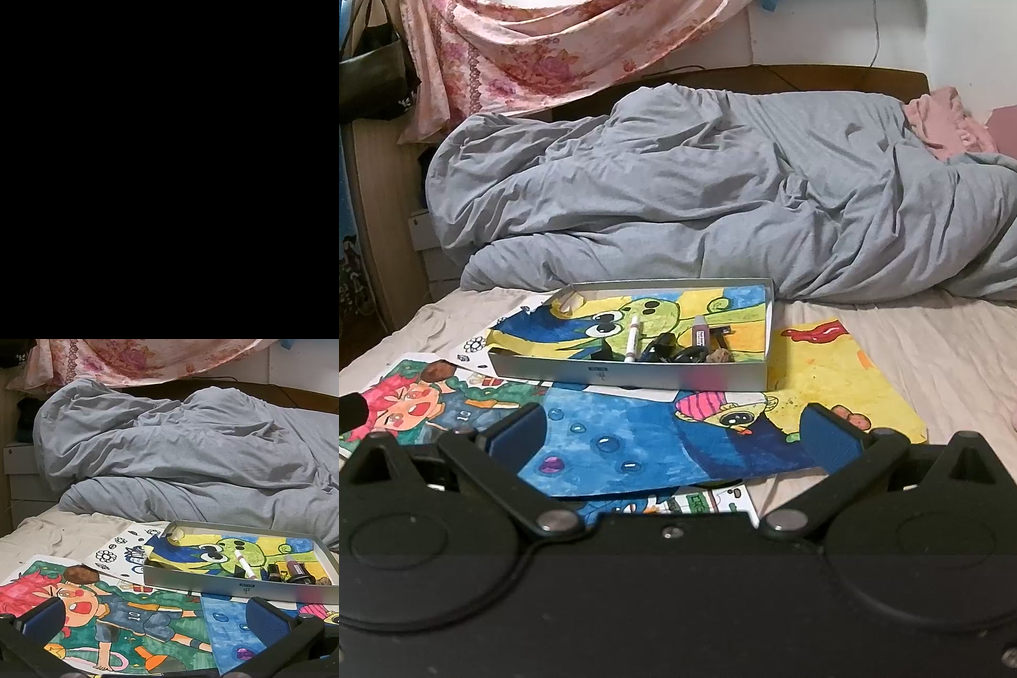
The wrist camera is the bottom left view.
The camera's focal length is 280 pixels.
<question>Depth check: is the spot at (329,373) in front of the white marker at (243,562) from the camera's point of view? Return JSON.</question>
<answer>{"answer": false}</answer>
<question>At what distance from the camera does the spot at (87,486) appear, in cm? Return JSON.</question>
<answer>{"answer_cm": 80.1}</answer>
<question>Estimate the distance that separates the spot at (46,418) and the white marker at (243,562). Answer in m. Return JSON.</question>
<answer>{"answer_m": 0.779}</answer>
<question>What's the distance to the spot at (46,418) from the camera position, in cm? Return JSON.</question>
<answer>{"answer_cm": 85.8}</answer>
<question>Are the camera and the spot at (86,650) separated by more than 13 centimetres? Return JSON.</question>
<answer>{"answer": true}</answer>
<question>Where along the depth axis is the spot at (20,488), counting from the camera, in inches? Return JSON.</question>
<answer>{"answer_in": 47.0}</answer>
